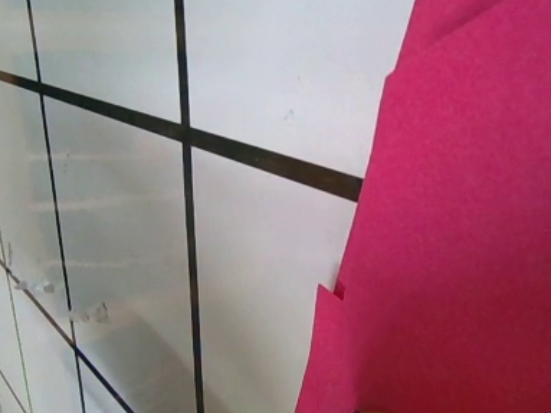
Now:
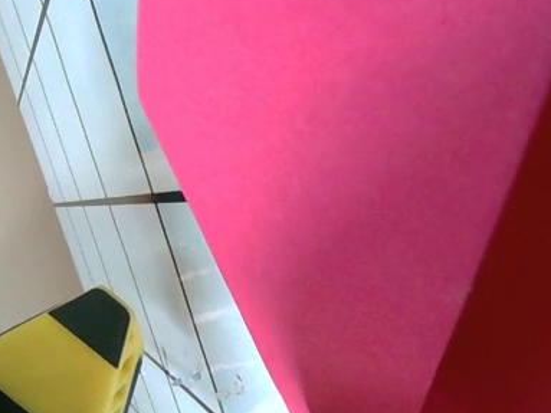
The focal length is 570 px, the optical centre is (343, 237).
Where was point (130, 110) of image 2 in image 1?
out of view
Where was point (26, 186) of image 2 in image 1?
out of view
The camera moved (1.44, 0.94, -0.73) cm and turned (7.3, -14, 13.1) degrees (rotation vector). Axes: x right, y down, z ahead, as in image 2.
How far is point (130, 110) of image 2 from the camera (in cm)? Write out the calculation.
Match in image 1: out of view, so can't triangulate
Depth by eye ~ 20.6 cm
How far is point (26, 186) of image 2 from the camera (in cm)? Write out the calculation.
Match in image 1: out of view, so can't triangulate
Depth by eye ~ 57.8 cm
